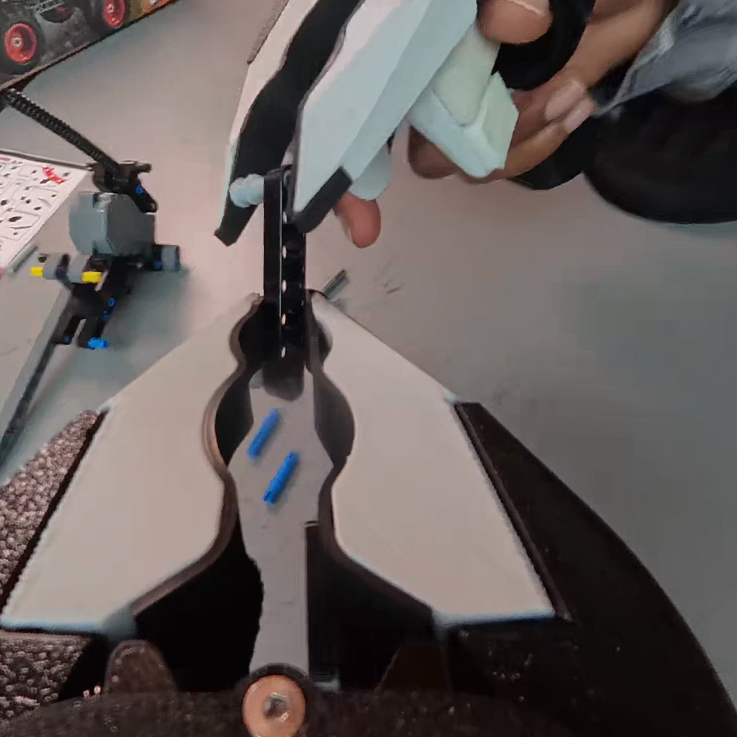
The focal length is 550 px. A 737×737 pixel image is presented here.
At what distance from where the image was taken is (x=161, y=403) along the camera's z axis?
93 millimetres

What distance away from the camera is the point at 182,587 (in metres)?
0.065

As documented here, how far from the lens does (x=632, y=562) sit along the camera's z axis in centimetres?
7.6

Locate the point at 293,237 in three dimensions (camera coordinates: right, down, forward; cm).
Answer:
(-2.0, -3.1, 13.0)

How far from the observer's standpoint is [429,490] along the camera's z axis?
0.271ft

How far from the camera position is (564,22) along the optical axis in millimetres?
142

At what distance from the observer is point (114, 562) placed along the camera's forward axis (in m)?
0.066

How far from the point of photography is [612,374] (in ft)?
0.822

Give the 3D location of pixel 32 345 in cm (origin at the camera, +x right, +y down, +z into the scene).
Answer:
(-19.0, -1.2, 28.2)

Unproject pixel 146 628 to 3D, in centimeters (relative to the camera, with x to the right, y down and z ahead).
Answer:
(-2.7, 3.0, 6.1)

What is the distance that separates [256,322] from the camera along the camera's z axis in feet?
0.408

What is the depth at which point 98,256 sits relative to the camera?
0.269 metres
